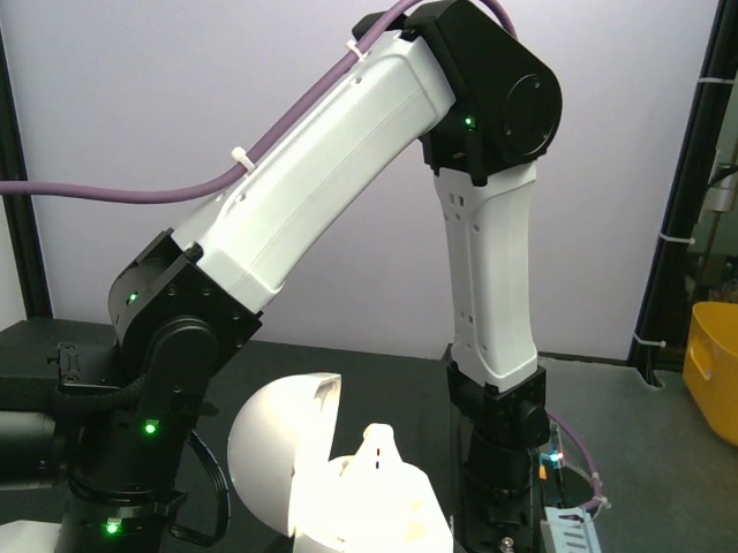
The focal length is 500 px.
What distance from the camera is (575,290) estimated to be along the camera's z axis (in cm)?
76.4

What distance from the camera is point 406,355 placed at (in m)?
0.829

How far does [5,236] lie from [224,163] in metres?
0.392

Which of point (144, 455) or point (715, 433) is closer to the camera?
point (144, 455)

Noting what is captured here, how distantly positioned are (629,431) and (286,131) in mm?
564

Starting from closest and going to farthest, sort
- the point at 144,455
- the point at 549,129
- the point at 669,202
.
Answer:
the point at 144,455, the point at 549,129, the point at 669,202

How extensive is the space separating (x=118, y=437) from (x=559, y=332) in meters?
0.684

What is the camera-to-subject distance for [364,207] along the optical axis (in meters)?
0.757

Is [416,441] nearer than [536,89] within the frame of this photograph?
No

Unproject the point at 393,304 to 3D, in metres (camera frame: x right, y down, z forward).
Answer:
(0.039, 0.045, 0.803)

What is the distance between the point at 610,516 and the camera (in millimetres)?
486

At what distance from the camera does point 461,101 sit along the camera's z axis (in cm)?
30.4

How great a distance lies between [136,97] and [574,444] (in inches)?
30.36

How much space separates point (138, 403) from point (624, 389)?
2.195 feet

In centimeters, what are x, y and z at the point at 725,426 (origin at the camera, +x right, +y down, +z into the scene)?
(42.6, 17.9, 59.4)

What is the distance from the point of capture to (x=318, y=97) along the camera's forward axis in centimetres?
29.1

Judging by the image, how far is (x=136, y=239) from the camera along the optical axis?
82.3 cm

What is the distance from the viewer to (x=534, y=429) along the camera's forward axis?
0.446 metres

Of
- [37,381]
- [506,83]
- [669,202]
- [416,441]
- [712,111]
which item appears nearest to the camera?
[37,381]

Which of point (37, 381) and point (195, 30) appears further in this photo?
point (195, 30)

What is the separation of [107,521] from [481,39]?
1.097 ft

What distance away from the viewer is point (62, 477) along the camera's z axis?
0.259m

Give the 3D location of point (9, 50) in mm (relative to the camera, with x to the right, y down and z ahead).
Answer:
(-540, -341, 744)
